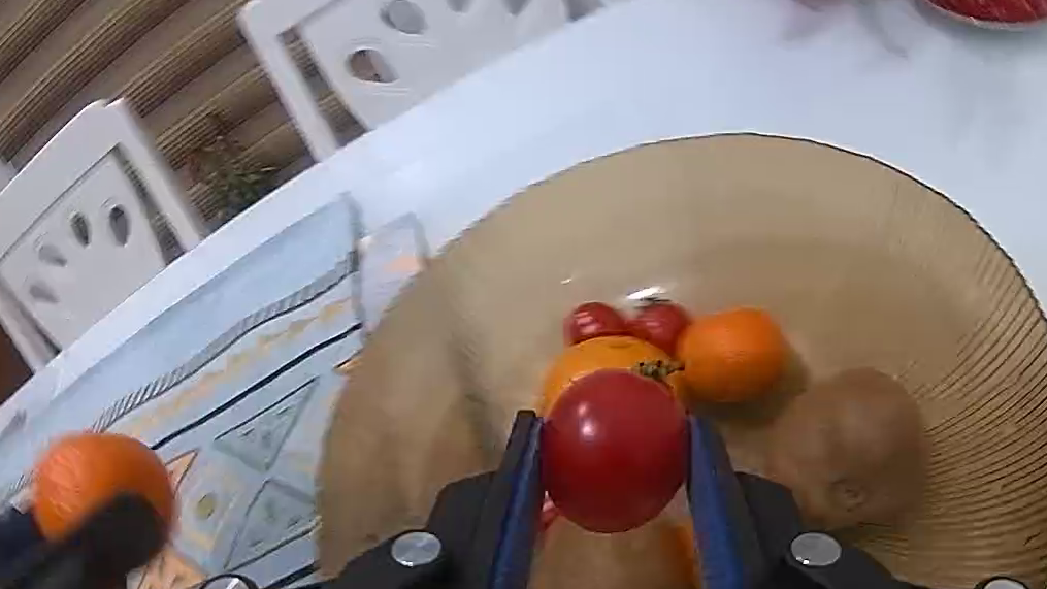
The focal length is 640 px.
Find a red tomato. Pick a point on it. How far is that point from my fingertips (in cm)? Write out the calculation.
Where the fingertips would meet: at (617, 449), depth ≈ 12.9 cm
Red tomato: at (613, 436), depth ≈ 11.1 cm
Forward = object depth - fingertip depth = 11.1 - 12.9 = -1.8 cm
Right of the fingertips ≈ -0.1 cm
Down from the fingertips ≈ -0.8 cm
Distance = √(forward² + right² + down²) = √((-1.8)² + (-0.1)² + (-0.8)²) = 2.0 cm
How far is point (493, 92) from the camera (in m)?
0.528
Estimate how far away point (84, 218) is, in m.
0.581
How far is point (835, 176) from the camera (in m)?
0.256
